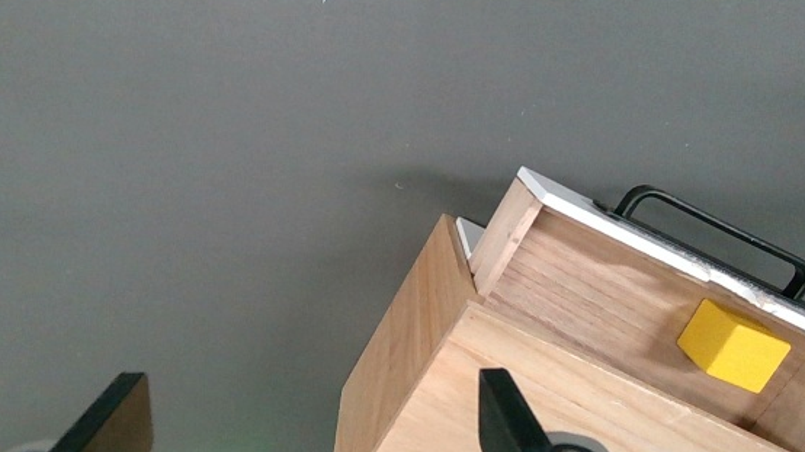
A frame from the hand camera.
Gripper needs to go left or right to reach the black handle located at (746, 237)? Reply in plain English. Aligning the TCP with the black handle located at (746, 237) requires a shift to the right.
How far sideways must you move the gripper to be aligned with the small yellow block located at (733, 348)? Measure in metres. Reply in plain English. The sideways correction needed to align the end effector with the small yellow block located at (733, 348) is 0.32 metres to the right.
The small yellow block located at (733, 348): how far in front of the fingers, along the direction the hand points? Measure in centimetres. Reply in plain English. Depth-wise, along the approach, the small yellow block located at (733, 348) lies in front of the fingers by 28 centimetres.
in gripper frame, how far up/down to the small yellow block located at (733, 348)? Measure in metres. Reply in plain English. The up/down move of the end effector in its own frame that lines it up with the small yellow block located at (733, 348) is 0.09 metres down.
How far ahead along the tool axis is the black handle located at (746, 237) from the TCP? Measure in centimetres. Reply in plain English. The forward offset of the black handle located at (746, 237) from the gripper's fingertips along the gripper's axis is 27 centimetres.
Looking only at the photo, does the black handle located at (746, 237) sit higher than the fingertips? Yes.
